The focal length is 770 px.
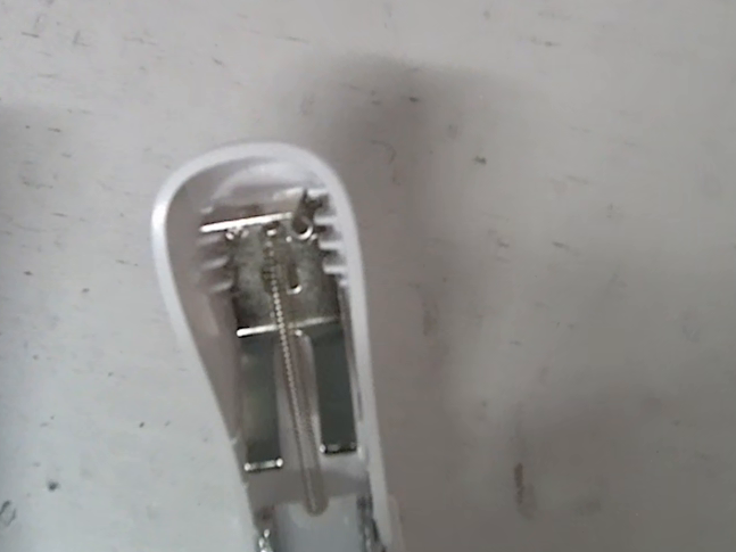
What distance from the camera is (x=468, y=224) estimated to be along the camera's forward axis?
0.134 m

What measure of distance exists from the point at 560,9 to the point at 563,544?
0.086 metres

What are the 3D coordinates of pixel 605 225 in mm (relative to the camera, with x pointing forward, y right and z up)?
(132, 41, 8)

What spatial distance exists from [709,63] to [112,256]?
0.111m

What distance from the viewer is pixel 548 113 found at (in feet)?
0.441

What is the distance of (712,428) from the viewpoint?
128mm

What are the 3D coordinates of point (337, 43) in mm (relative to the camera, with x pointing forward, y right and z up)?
(139, -6, 40)

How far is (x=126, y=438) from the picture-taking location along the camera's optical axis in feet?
0.449

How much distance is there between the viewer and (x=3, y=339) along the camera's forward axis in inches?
5.51

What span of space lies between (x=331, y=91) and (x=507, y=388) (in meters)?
0.058

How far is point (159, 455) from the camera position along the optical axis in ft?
0.446

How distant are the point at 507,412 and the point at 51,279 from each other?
8.4 cm

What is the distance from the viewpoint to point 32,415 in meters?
0.138

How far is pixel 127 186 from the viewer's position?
5.51 inches

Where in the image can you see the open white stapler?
(281, 334)
